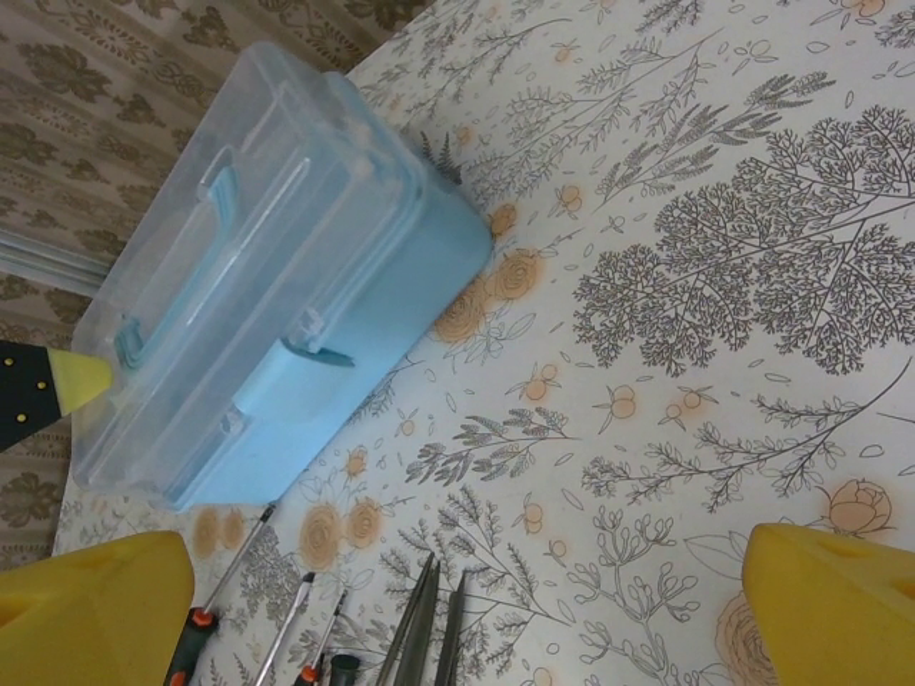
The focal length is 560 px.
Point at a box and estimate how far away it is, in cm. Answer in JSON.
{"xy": [273, 273], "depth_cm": 27.3}
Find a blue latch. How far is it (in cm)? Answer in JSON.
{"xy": [288, 375], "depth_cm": 29.4}
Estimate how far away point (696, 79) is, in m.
0.27
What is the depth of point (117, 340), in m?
0.36
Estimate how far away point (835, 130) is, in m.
0.22
